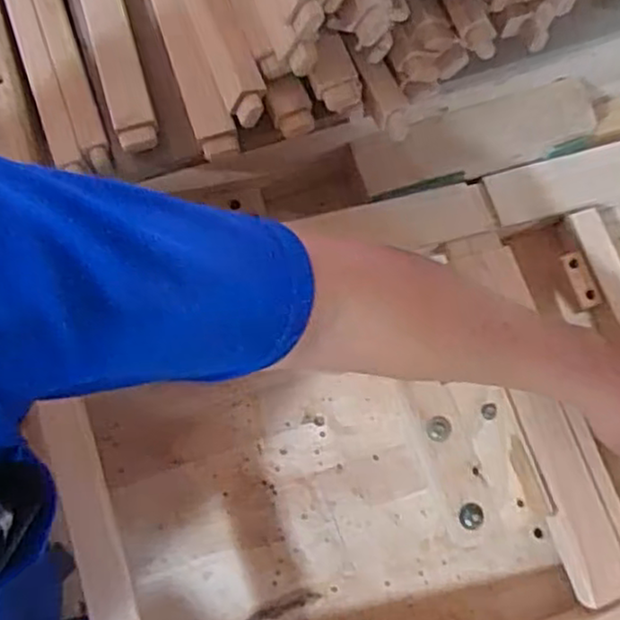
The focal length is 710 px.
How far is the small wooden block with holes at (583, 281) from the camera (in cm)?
62.1
